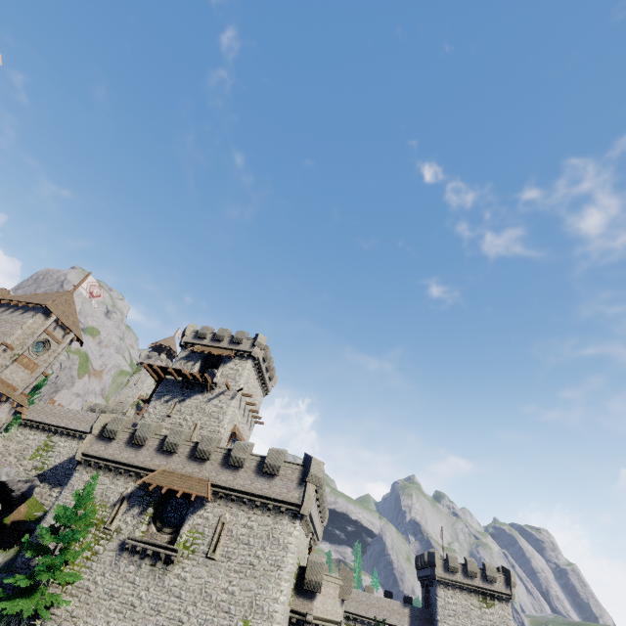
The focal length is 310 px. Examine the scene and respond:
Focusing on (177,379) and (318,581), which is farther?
(177,379)

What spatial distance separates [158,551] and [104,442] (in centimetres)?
1077

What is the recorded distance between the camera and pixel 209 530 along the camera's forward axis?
23.2 metres

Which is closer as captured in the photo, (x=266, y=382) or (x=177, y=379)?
(x=177, y=379)

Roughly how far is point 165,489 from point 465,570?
45.6m

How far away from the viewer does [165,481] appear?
24656mm

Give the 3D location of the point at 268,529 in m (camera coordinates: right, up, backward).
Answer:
(-3.27, -15.93, -23.02)

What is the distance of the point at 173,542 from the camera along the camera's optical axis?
2320 cm

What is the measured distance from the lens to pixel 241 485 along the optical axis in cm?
2470

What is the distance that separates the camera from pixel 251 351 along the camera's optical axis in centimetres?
3975

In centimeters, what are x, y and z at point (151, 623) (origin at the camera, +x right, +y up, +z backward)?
(-1035, -1986, -2002)

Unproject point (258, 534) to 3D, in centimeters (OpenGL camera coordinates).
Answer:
(-396, -1617, -2284)

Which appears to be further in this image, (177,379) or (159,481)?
(177,379)

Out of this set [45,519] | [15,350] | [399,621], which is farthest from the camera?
[399,621]

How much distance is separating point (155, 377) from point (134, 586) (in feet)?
73.4

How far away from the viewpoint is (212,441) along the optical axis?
1048 inches

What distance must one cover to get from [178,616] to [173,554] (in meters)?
3.39

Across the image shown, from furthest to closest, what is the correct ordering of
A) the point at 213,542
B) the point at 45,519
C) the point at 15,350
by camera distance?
the point at 15,350
the point at 45,519
the point at 213,542

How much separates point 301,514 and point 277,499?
7.16 ft

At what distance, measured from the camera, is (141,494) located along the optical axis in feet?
82.2

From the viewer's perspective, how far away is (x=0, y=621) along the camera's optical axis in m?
17.3

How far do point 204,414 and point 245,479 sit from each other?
12.3m

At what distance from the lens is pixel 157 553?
22438mm
